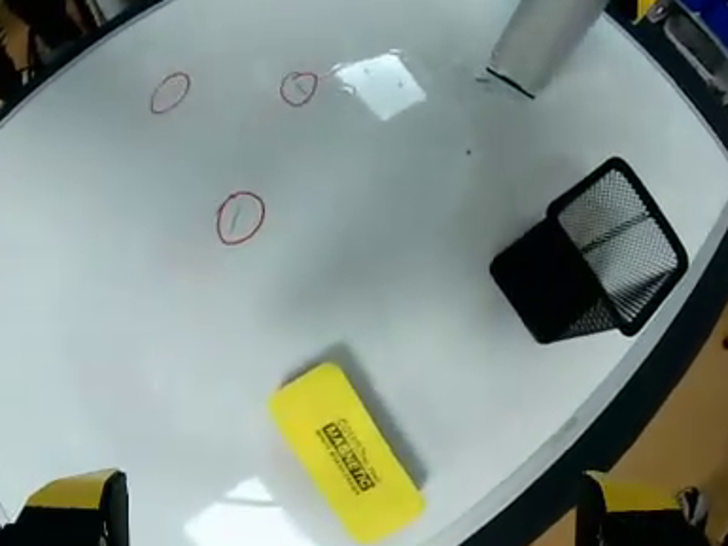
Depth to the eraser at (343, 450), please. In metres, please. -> Somewhere near 0.21 m.
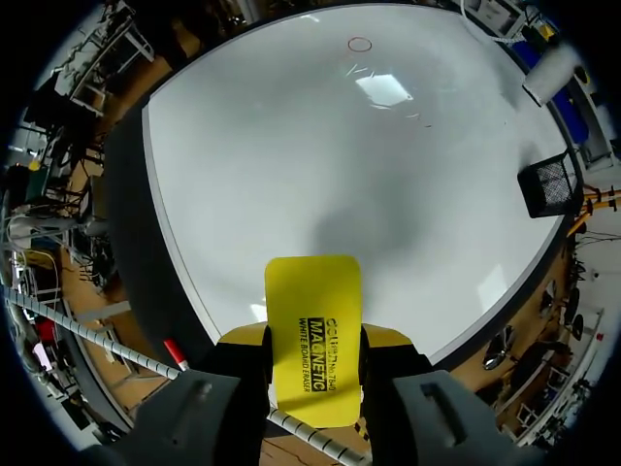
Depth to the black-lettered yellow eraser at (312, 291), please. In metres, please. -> Somewhere near 0.09 m.
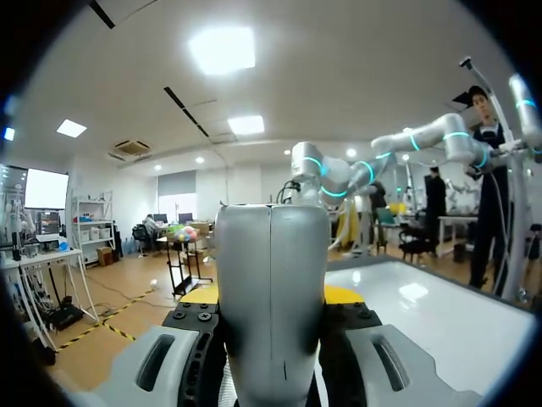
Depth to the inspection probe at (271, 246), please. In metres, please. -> Somewhere near 0.07 m.
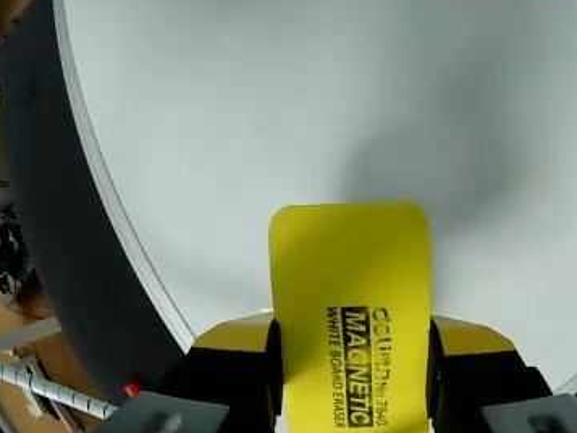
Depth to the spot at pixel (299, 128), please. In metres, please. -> Somewhere near 0.19 m.
